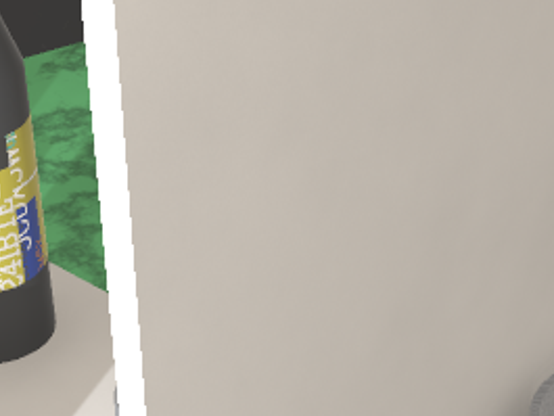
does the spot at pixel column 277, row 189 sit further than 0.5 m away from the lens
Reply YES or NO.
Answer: NO
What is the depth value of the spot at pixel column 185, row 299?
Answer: approx. 0.253 m
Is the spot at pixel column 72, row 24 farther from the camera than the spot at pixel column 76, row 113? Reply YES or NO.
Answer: YES
